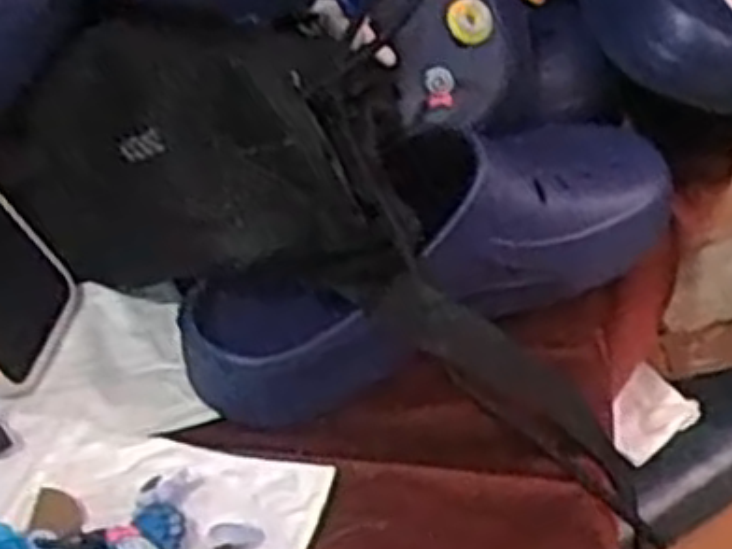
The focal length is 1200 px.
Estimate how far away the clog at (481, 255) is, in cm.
56.6
